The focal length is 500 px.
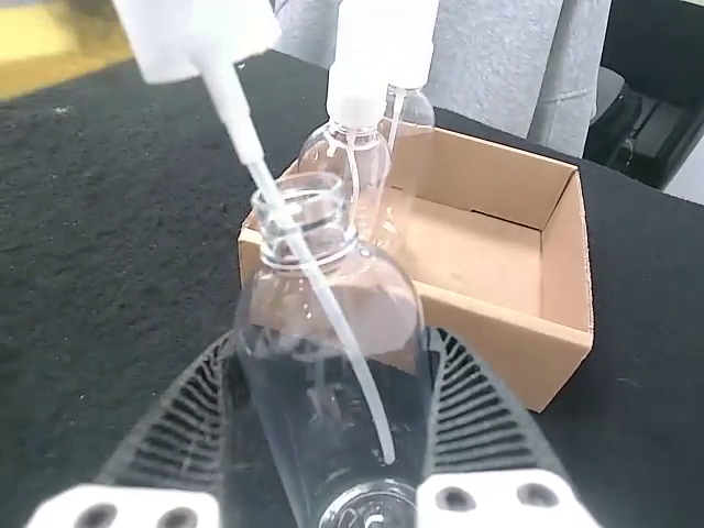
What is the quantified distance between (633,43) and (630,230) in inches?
38.71

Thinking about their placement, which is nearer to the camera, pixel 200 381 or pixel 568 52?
pixel 200 381

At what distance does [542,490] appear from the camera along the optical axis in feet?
0.26

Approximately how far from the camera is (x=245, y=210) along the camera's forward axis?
310 millimetres

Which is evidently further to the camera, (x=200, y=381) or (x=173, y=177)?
(x=173, y=177)

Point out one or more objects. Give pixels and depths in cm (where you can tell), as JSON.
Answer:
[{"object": "cardboard box", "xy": [501, 253], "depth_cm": 30.7}, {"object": "clear bottle", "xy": [330, 363]}]

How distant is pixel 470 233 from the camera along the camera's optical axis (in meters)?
0.32

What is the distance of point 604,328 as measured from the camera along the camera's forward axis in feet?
0.90

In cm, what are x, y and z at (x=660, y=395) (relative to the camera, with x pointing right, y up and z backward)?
(15.5, -6.7, -24.7)

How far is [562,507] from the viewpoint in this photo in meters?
0.07

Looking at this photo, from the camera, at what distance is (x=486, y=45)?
2.002 ft

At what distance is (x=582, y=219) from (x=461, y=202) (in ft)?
0.31

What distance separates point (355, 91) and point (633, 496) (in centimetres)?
20.1

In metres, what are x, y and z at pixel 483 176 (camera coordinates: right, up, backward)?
(0.087, 0.053, -0.316)

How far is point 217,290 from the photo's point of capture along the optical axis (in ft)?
0.85

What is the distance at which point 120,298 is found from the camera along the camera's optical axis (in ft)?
0.82

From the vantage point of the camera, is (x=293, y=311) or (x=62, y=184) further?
(x=62, y=184)

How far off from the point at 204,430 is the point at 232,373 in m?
0.02
